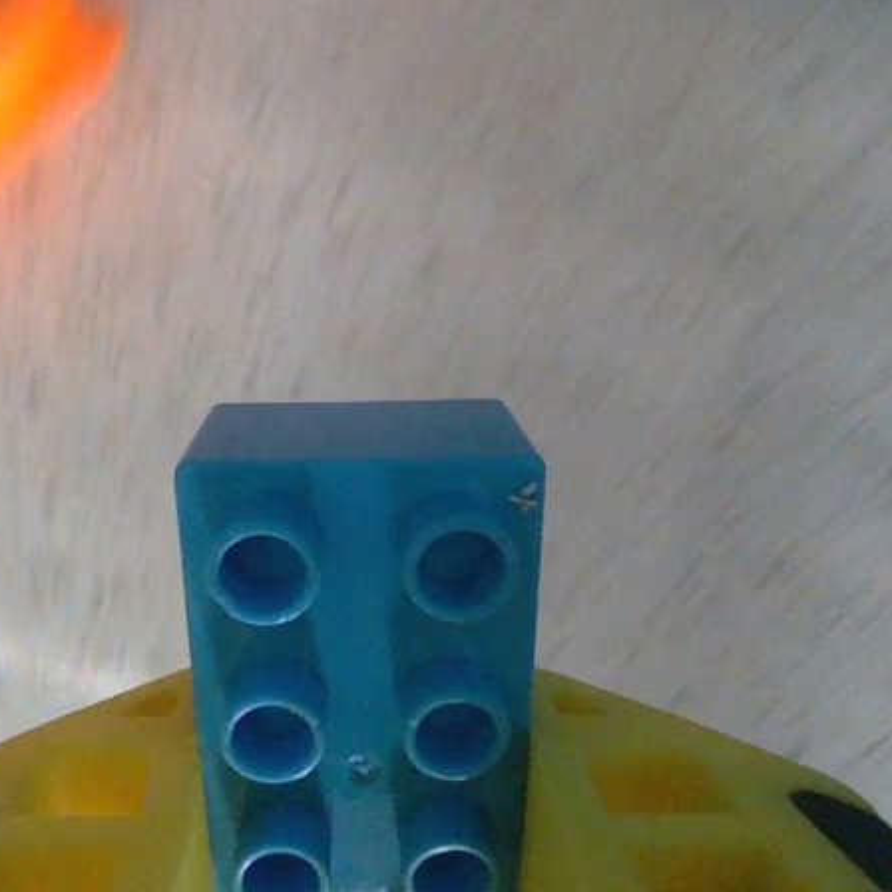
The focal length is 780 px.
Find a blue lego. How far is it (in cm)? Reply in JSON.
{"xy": [363, 538], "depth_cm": 6.4}
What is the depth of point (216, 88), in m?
0.16
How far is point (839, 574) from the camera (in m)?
0.17
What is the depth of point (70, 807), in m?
0.07
